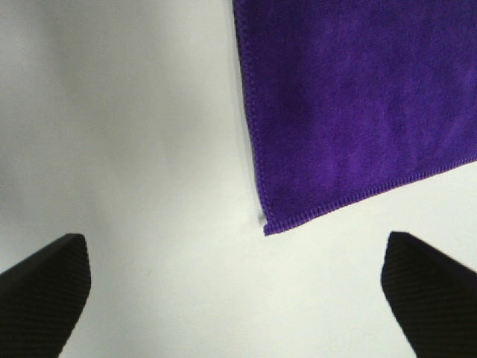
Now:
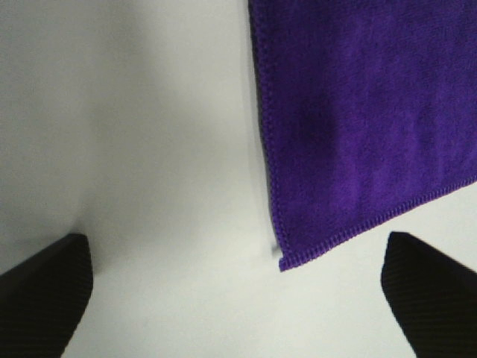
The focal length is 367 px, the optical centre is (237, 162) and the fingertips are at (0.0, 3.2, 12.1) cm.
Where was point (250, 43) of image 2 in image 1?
[235, 41]
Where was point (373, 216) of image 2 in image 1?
[350, 194]
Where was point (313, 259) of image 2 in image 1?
[294, 227]
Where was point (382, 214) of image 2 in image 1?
[359, 193]
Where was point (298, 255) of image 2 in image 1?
[280, 223]
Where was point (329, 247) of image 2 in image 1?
[308, 218]
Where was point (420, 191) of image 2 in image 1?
[395, 174]
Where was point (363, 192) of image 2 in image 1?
[340, 172]
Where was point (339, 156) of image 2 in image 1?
[316, 138]
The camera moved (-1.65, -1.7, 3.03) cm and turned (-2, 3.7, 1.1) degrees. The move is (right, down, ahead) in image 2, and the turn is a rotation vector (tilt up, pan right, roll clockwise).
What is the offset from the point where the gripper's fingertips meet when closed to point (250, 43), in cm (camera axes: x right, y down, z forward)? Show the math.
In image 1: (235, 41)
Lens distortion: small
Without the rotation = (235, 41) rotated by (2, -3.7, -1.1) degrees = (209, 27)
Disparity in x = 209 - 250 = -41 px
Pixels from centre = 209 - 237 = -28 px
Depth = (focal length · move right - pixels from centre · move ahead) / disparity = (367 · (-1.65) - (-28) · 3.03) / (-41) = (-605.55 - (-84.84)) / (-41) = -520.71 / (-41) = 12.7 cm
Right of the camera = (x - centre x) · depth / focal length = (250 - 237) · 12.7 / 367 = 0.4 cm
Down from the camera = (y - centre y) · depth / focal length = (43 - 162) · 12.7 / 367 = -4.1 cm
Offset = (right, down, depth) - fingertips = (0.4, -4.1, 12.7) - (0.0, 3.2, 12.1) = (0.4, -7.3, 0.6) cm
Would the fingertips close on that exact spot? no
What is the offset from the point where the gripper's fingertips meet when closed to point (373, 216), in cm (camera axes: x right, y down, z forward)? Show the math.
In image 1: (350, 194)
Lens distortion: small
Without the rotation = (350, 194) rotated by (2, -3.7, -1.1) degrees = (325, 179)
Disparity in x = 325 - 373 = -48 px
Pixels from centre = 325 - 237 = 88 px
Depth = (focal length · move right - pixels from centre · move ahead) / disparity = (367 · (-1.65) - 88 · 3.03) / (-48) = (-605.55 - 266.64) / (-48) = -872.19 / (-48) = 18.2 cm
Right of the camera = (x - centre x) · depth / focal length = (373 - 237) · 18.2 / 367 = 6.7 cm
Down from the camera = (y - centre y) · depth / focal length = (216 - 162) · 18.2 / 367 = 2.7 cm
Offset = (right, down, depth) - fingertips = (6.7, 2.7, 18.2) - (0.0, 3.2, 12.1) = (6.7, -0.5, 6.1) cm
Would the fingertips close on that exact spot? no
